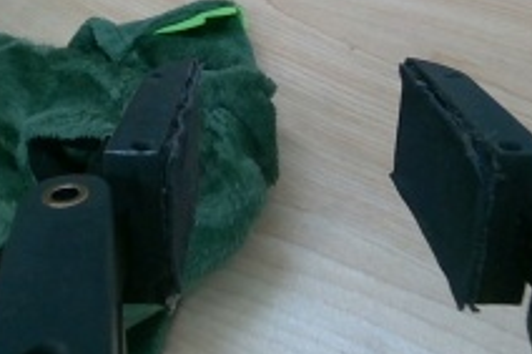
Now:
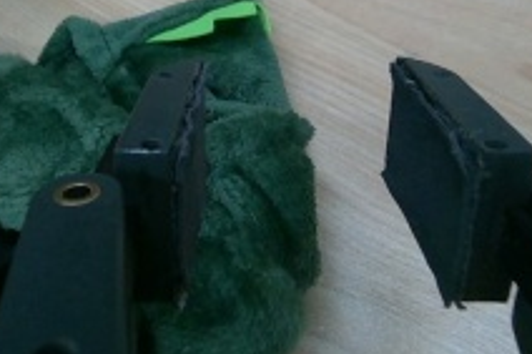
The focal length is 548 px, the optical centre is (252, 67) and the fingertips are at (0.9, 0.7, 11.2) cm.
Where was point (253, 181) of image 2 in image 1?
[233, 111]
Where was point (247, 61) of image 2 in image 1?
[229, 46]
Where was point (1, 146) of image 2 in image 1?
[49, 98]
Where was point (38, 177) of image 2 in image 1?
[80, 113]
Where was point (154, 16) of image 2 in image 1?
[157, 17]
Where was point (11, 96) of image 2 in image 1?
[52, 67]
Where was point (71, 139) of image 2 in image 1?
[101, 92]
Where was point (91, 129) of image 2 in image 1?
[117, 83]
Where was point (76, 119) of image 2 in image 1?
[105, 79]
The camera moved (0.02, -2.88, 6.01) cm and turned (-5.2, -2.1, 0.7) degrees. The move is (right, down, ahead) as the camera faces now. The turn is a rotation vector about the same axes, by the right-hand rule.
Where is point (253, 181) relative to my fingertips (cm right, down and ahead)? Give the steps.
In image 1: (233, 111)
Lens distortion: small
Without the rotation = (233, 111) rotated by (5.2, 2.1, -0.7) degrees = (253, 61)
Parallax in y = 61 - 181 = -120 px
Pixels from centre = 61 - 67 = -6 px
Depth = (focal length * move down - pixels from centre * move ahead) / parallax = (548 * (-2.88) - (-6) * 6.01) / (-120) = (-1578.24 - (-36.06)) / (-120) = -1542.18 / (-120) = 12.9 cm
Right of the camera = (x - centre x) * depth / focal length = (253 - 252) * 12.9 / 548 = 0.0 cm
Down from the camera = (y - centre y) * depth / focal length = (181 - 67) * 12.9 / 548 = 2.7 cm
Offset = (right, down, depth) - fingertips = (0.0, 2.7, 12.9) - (0.9, 0.7, 11.2) = (-0.9, 2.0, 1.7) cm
Between the fingers? no
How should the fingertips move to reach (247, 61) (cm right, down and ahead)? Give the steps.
In image 1: (229, 46)
Lens distortion: small
Without the rotation = (229, 46) rotated by (5.2, 2.1, -0.7) degrees = (248, -4)
Parallax in y = -4 - 61 = -65 px
Pixels from centre = -4 - 67 = -71 px
Depth = (focal length * move down - pixels from centre * move ahead) / parallax = (548 * (-2.88) - (-71) * 6.01) / (-65) = (-1578.24 - (-426.71)) / (-65) = -1151.53 / (-65) = 17.7 cm
Right of the camera = (x - centre x) * depth / focal length = (247 - 252) * 17.7 / 548 = -0.2 cm
Down from the camera = (y - centre y) * depth / focal length = (61 - 67) * 17.7 / 548 = -0.2 cm
Offset = (right, down, depth) - fingertips = (-0.2, -0.2, 17.7) - (0.9, 0.7, 11.2) = (-1.1, -0.9, 6.5) cm
Between the fingers? no
